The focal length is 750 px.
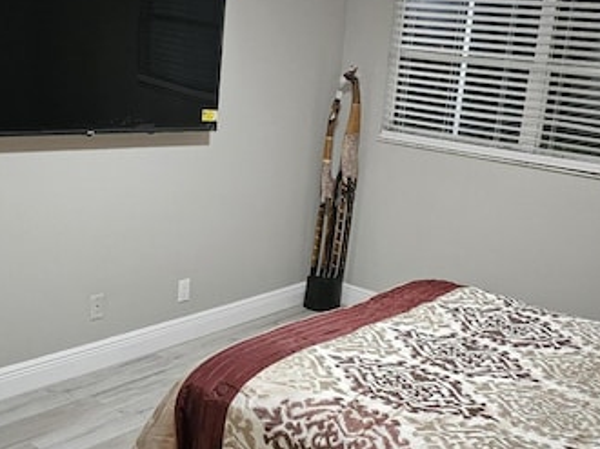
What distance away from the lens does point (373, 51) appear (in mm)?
4470

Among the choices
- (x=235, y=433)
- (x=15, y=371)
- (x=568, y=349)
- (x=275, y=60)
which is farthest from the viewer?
(x=275, y=60)

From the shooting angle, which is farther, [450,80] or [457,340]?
[450,80]

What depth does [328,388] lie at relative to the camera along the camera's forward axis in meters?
2.04

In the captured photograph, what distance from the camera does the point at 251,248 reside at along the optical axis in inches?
172

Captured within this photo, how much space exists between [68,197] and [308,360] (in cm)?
164

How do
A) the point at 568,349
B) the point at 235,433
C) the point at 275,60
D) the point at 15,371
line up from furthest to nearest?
the point at 275,60
the point at 15,371
the point at 568,349
the point at 235,433

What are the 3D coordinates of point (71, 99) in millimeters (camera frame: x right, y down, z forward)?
(-938, -518, 3189)

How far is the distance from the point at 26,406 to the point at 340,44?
2691mm

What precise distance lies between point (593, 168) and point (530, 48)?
28.9 inches

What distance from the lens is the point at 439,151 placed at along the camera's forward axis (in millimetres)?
4265

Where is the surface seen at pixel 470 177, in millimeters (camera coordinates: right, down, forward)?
(959, -265, 4148)

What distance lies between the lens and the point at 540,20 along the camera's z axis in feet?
12.6

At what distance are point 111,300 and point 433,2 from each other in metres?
2.39

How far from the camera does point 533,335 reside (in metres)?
2.64

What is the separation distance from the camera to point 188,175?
12.7 ft

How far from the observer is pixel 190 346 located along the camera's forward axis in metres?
4.00

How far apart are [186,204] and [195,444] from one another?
1978 mm

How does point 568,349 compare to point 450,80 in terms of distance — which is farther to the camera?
point 450,80

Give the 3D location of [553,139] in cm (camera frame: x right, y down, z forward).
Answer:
(135, -45, 388)

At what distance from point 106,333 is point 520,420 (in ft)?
7.51

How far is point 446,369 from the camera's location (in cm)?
228

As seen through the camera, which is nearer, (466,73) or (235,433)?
(235,433)
